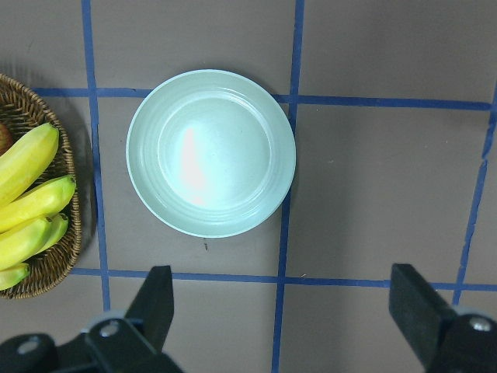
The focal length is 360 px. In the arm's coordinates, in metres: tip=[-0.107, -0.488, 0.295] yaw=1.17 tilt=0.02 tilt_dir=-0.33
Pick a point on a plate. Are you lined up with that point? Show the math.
Plate: pixel (211, 143)
Spot straight below the gripper: (269, 162)
Gap right in the image ≈ -0.070 m
Gap up in the image ≈ 0.024 m
Image right, in the arm's axes = (cos(yaw), sin(yaw)) = (cos(1.17), sin(1.17)) = (0.390, 0.921)
Image up, in the arm's axes = (-sin(yaw), cos(yaw)) = (-0.921, 0.390)
Move = gap right × image right + gap up × image up = -0.070 × (0.390, 0.921) + 0.024 × (-0.921, 0.390) = (-0.049, -0.055) m
Target = tip + move = (-0.107, -0.488) + (-0.049, -0.055) = (-0.156, -0.543) m
Distance to move = √((-0.049)² + (-0.055)²) = 0.074 m
Lined up (within 0.02 m)? 0.074 ≥ 0.02, so no
